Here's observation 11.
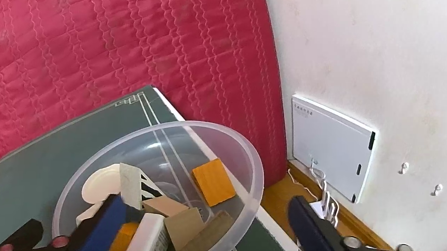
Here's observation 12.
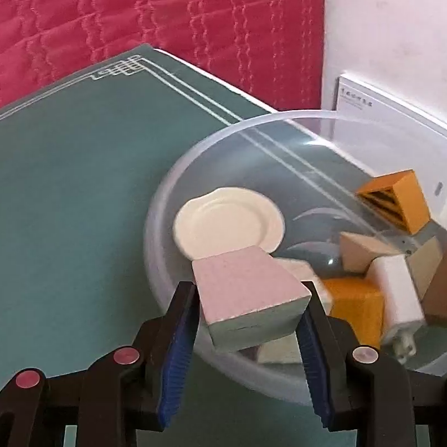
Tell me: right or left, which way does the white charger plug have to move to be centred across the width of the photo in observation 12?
Left.
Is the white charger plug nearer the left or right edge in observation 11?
Left.
